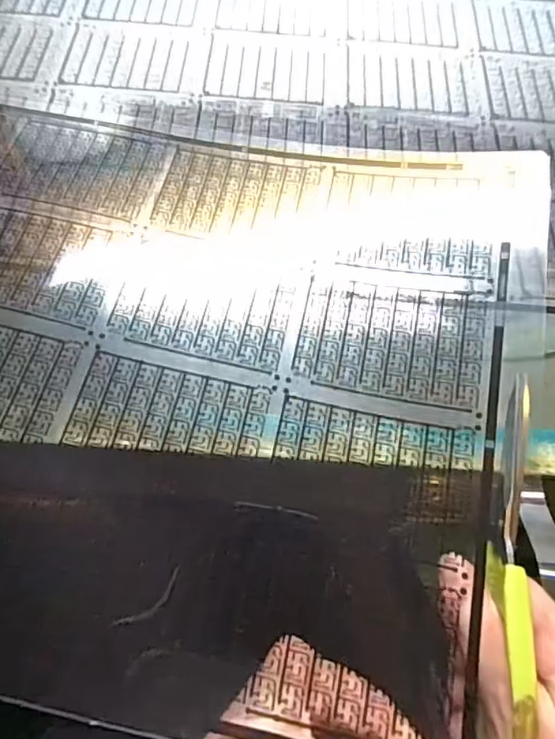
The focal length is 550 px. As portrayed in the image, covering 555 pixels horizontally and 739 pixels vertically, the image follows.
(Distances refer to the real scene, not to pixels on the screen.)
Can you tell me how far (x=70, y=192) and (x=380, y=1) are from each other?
0.963 ft

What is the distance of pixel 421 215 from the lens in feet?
1.007

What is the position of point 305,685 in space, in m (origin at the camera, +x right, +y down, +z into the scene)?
(0.011, 0.129, 0.251)

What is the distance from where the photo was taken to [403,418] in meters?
0.282

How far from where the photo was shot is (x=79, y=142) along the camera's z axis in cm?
33.6

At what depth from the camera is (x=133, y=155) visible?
1.089ft

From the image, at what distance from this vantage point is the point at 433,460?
0.896ft

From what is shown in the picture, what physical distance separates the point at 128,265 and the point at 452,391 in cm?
18.7

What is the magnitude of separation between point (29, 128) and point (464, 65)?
12.33 inches

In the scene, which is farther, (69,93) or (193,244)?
(69,93)

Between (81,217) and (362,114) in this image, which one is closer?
(81,217)

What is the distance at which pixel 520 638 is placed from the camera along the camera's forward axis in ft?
0.788

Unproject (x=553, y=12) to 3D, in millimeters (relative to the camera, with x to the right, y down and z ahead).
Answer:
(224, -293, 416)

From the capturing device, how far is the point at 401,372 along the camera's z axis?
11.33 inches

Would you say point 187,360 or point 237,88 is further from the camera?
point 237,88

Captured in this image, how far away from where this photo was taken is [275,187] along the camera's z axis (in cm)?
32.6

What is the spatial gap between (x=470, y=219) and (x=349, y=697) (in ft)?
0.779

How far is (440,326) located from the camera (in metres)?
0.289

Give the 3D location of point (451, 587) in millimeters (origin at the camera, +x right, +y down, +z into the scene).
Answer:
(76, 93, 260)

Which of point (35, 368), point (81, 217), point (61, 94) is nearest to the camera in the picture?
point (35, 368)

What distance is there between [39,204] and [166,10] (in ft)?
0.664

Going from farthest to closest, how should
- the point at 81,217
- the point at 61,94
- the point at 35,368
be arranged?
the point at 61,94, the point at 81,217, the point at 35,368

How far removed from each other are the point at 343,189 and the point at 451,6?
229 millimetres
